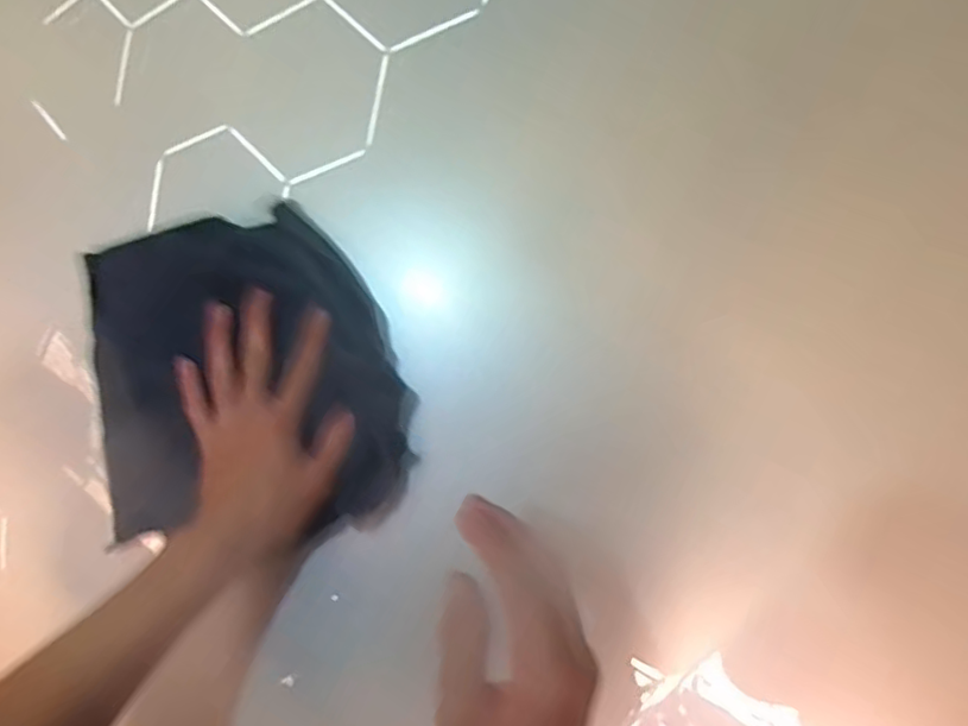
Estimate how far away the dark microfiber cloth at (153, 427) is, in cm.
48.9
